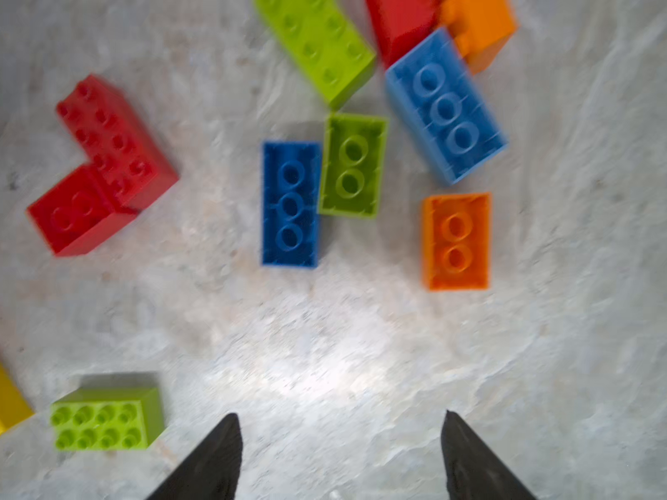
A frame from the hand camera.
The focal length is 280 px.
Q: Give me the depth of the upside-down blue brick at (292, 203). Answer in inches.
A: About 6.3 inches.
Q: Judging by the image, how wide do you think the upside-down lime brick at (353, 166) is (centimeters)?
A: Best guess: 3.2 centimeters.
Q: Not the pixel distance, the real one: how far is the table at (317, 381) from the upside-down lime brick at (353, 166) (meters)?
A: Close to 0.130 meters.
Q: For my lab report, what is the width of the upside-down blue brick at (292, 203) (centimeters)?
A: 3.1 centimeters
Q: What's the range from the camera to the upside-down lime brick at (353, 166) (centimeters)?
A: Depth: 15.4 centimeters.
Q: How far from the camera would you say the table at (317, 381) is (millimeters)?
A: I'd estimate 189 millimeters.
